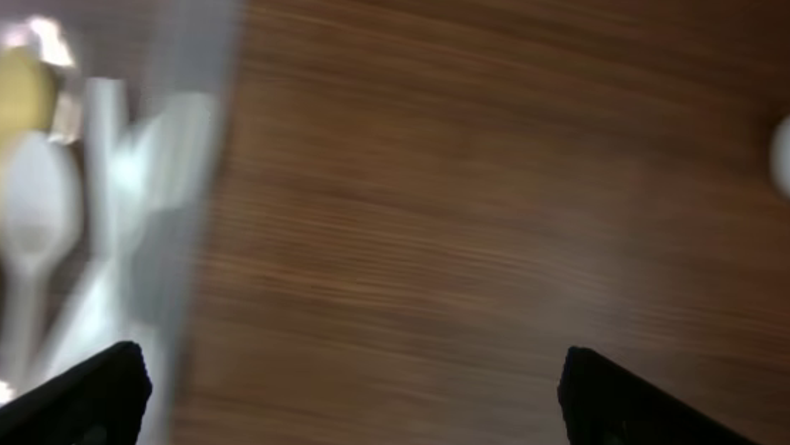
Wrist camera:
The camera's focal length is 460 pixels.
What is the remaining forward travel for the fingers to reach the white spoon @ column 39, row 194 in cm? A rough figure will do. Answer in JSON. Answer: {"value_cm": 12}
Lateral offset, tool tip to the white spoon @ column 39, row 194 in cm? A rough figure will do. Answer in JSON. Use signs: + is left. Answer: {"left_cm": 15}
